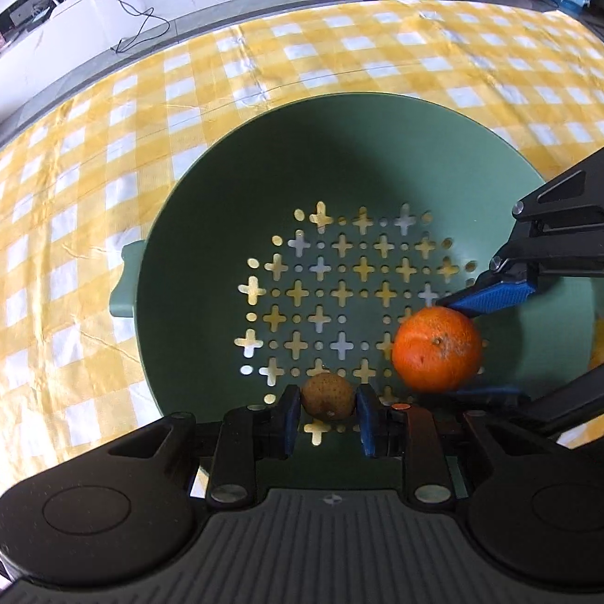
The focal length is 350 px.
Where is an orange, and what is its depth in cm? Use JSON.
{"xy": [437, 350], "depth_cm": 14.7}
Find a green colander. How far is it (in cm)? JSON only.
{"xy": [256, 154], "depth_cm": 15.9}
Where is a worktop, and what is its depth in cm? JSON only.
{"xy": [52, 195], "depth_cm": 23.4}
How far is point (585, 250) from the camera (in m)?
0.10
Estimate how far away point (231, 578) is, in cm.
3.7
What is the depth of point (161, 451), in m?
0.07
